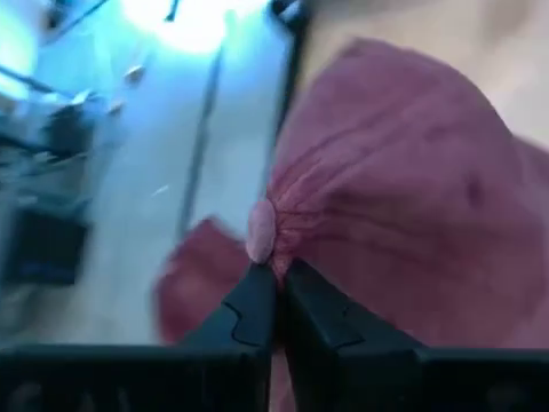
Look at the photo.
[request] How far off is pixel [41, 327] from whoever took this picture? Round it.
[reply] approx. 2.7 metres
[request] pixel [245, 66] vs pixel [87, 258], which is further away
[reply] pixel [87, 258]
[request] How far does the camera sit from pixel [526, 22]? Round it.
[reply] approx. 0.4 metres
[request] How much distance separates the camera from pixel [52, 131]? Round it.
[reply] approx. 2.8 metres
